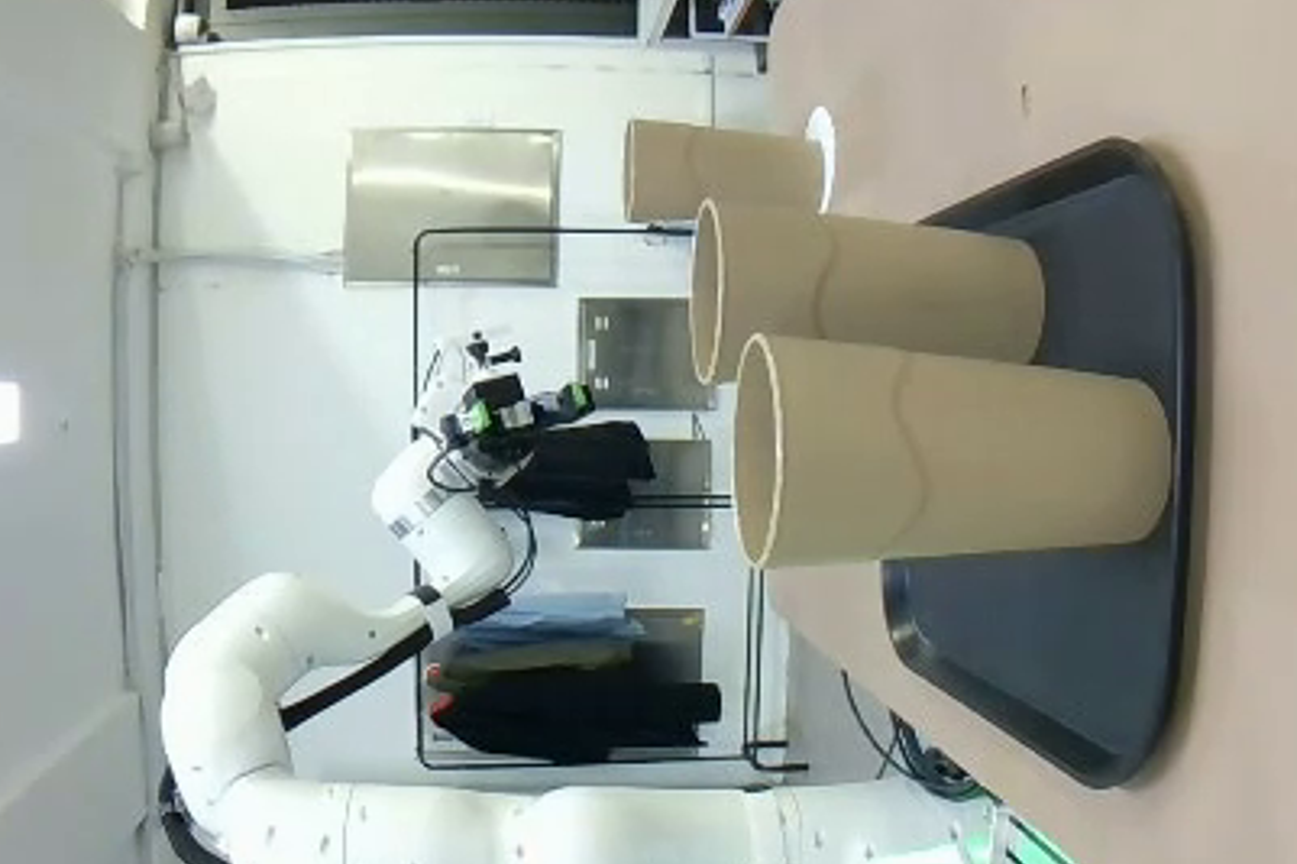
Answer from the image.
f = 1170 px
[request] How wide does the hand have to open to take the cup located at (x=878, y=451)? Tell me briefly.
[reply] 7.2 cm
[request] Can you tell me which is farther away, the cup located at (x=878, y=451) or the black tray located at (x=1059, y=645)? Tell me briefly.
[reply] I think the black tray.
